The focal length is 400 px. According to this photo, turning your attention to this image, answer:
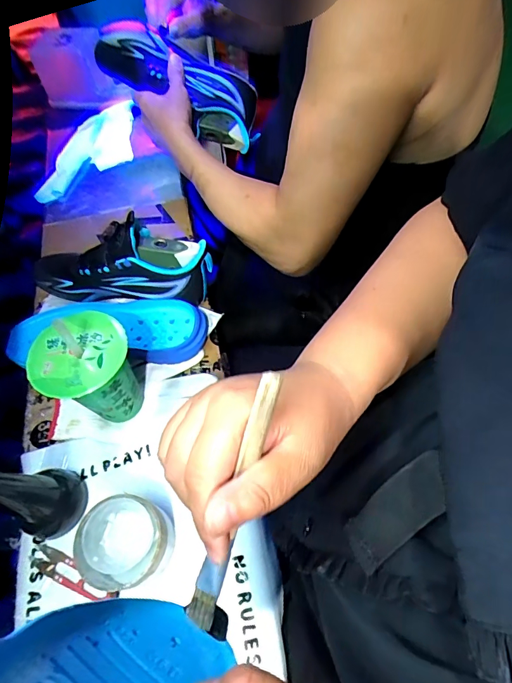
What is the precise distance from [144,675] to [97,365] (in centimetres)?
25.6

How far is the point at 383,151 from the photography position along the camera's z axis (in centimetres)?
46.8

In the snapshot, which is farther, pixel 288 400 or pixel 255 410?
pixel 288 400

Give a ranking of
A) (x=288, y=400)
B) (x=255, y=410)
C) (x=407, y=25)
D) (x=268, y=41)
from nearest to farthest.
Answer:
(x=255, y=410) → (x=288, y=400) → (x=407, y=25) → (x=268, y=41)

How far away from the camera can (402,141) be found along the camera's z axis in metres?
0.48

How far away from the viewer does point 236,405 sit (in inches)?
8.18

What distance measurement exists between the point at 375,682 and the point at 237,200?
475mm

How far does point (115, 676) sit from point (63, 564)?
285mm

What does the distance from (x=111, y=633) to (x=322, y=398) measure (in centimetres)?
16.1

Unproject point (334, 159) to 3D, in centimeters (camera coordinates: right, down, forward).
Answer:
(8.6, -19.8, 44.2)

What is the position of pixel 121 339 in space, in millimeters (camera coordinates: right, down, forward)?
(-133, -2, 400)

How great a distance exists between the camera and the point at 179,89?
575 mm

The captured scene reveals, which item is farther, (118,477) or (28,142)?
(28,142)

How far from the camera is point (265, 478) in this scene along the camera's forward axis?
0.19 meters

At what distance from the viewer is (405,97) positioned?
0.41 m

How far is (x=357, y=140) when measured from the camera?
43.9 centimetres

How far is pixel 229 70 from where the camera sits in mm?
630

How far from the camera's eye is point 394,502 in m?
0.24

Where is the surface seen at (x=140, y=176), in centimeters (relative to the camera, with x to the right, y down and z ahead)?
(-21.1, -30.2, 74.0)

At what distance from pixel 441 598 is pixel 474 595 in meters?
0.06

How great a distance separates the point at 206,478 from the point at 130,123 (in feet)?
2.67

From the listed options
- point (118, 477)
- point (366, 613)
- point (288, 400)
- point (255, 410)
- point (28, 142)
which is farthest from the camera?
point (28, 142)
